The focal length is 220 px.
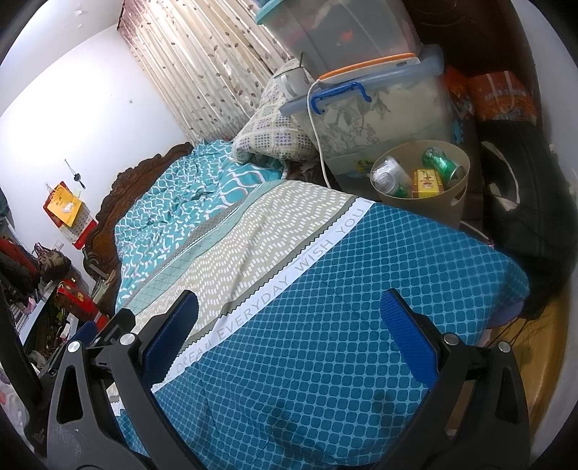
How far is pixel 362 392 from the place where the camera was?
161 millimetres

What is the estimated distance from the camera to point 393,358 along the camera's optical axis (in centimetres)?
17.1

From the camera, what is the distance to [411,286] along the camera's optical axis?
21.4cm

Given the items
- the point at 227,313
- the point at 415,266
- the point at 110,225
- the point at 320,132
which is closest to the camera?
the point at 415,266

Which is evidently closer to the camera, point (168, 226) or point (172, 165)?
point (168, 226)

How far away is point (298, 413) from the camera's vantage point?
0.17 meters

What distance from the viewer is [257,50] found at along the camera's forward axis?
1.04 m

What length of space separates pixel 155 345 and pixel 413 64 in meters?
0.56

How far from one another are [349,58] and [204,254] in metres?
0.64

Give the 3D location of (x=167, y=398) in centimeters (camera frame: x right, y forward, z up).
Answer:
(-19.7, 24.8, -26.9)

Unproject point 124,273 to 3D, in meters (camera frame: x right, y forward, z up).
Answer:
(-0.888, 0.953, -0.223)

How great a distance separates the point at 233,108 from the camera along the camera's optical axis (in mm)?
1573

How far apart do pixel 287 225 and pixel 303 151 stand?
355 mm

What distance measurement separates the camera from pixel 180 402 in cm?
23.5

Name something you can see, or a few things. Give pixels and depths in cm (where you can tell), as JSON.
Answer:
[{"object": "black bag", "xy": [524, 203]}, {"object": "yellow carton", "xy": [428, 183], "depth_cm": 34.1}, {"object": "silver can", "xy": [387, 177], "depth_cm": 38.3}, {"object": "beige trash bin", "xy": [457, 197], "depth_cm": 30.9}, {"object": "orange bag", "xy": [502, 98]}, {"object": "green can", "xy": [443, 163], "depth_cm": 33.3}]

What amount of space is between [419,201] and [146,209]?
81.74 inches

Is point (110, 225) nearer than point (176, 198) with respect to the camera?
No

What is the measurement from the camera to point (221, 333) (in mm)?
311
